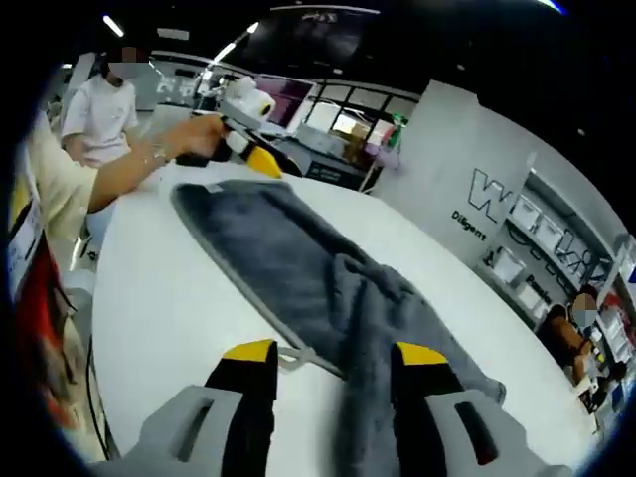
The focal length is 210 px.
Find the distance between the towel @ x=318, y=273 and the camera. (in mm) 297 millimeters.
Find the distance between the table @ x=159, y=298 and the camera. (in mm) 150 millimeters.
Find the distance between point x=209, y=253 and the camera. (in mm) 234 millimeters.
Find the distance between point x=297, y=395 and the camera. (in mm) 146 millimeters.
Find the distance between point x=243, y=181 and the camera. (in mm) 453 millimeters.
